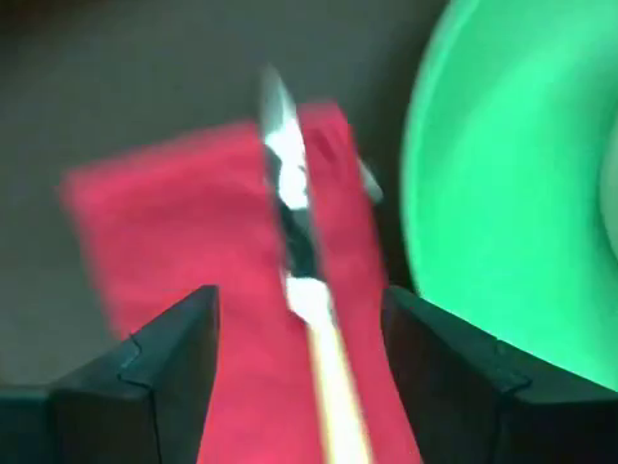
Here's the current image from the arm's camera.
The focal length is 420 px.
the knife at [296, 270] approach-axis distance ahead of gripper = 0.070 metres.
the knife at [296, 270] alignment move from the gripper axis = 0.002 metres to the right, then 0.021 metres down.
